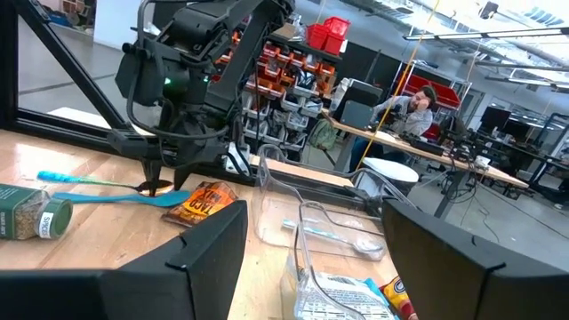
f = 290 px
Side of the dark-lidded jar the gripper is on (as seen in the image): right
On the horizontal axis of the image, the gripper is positioned relative to the orange snack packet on the right.
the depth move for the dark-lidded jar to reach the orange snack packet, relative to the camera, is farther
